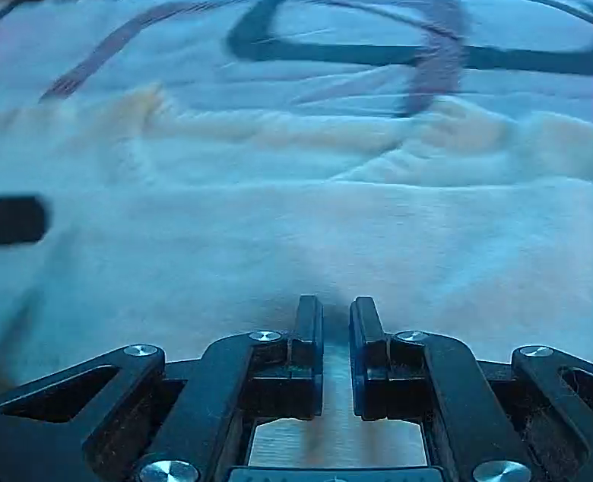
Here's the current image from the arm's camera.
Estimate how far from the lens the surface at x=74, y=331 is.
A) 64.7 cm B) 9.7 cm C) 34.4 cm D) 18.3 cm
D)

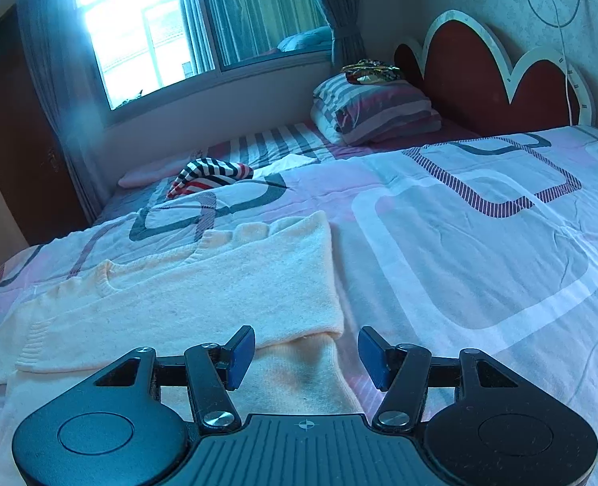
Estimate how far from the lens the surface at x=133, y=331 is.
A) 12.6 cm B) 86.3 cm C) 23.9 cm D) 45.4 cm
C)

